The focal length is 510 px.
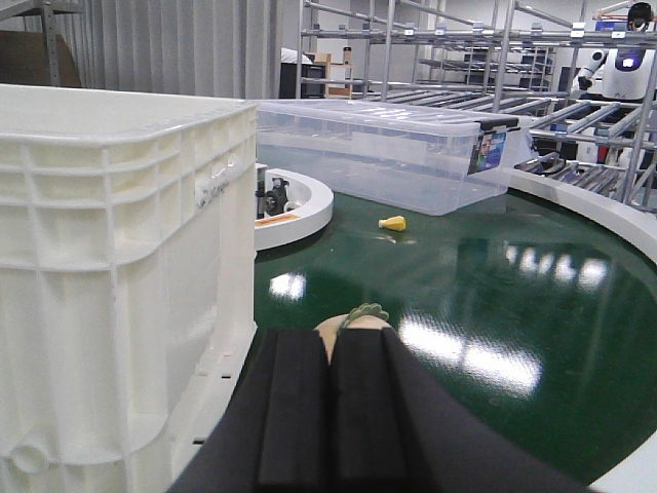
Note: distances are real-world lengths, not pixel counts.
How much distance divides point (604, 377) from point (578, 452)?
4.76 inches

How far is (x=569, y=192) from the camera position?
3.578ft

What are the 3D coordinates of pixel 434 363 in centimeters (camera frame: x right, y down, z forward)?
(9.8, 12.4, 47.2)

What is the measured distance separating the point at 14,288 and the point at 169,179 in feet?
0.25

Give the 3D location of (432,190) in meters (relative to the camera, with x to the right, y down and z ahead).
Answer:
(0.205, -0.078, 1.001)

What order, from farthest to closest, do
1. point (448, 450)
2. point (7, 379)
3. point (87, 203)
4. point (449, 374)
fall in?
point (449, 374), point (7, 379), point (87, 203), point (448, 450)

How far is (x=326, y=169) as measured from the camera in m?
1.17

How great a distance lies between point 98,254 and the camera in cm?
19.9

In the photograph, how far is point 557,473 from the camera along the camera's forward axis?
0.07 meters

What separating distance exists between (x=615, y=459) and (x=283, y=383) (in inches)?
14.55

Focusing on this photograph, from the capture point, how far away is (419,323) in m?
0.55

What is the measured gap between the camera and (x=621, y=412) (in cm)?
41.6

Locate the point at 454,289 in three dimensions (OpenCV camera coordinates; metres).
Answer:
(0.159, 0.075, 0.643)

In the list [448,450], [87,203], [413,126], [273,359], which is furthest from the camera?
[413,126]

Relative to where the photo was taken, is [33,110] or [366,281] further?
[366,281]

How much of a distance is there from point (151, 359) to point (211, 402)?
15.7 cm

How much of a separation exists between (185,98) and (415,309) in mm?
333

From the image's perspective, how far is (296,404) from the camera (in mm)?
88

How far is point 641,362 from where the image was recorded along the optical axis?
1.621 ft

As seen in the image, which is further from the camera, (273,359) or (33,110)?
(33,110)

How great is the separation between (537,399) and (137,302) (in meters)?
0.35

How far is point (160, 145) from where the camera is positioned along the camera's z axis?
0.719 feet
